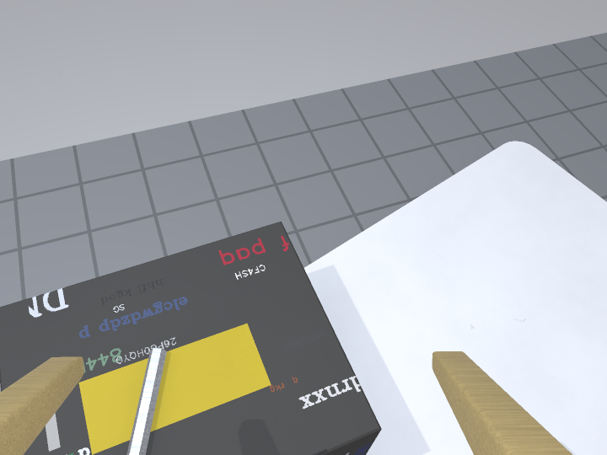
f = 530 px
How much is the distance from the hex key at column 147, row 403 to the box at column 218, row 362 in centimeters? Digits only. 3.0
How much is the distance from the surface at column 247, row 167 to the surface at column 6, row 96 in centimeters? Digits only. 159.3
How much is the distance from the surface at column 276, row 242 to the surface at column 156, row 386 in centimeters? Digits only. 8.2
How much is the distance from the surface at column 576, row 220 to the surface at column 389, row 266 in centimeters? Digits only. 13.3
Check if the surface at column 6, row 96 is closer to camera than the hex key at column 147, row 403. Nope
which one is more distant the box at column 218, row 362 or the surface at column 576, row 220 surface at column 576, row 220
